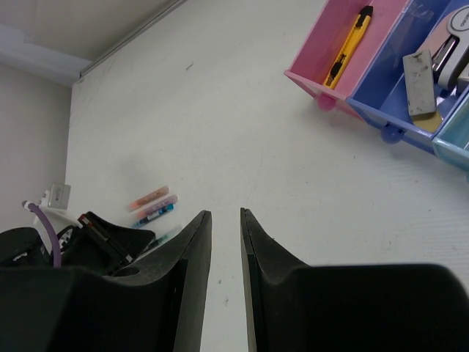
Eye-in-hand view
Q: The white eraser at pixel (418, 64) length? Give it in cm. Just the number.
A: 5.3
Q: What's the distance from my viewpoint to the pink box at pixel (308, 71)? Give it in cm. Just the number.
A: 30.8
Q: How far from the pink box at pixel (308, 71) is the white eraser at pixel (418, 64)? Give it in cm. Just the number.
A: 10.1
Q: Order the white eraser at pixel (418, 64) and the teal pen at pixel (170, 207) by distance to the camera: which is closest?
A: white eraser
